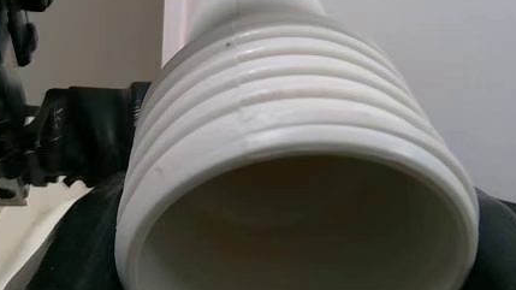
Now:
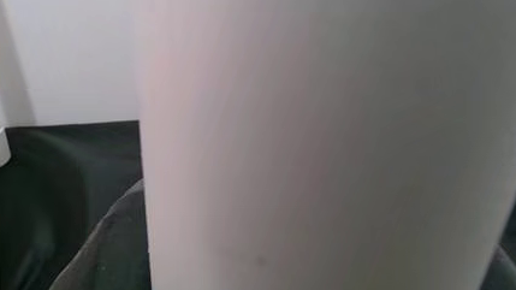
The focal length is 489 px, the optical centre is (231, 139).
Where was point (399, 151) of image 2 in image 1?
out of view
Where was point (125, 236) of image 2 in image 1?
on the gripper
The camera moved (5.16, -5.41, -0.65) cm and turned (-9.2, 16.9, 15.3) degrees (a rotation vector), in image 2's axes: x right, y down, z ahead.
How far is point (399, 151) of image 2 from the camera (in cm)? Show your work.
Match in image 1: out of view, so can't triangulate
Depth ≈ 5.4 cm
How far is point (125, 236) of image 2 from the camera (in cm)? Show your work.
Match in image 1: it moves with the camera, so can't triangulate
Depth ≈ 6.8 cm
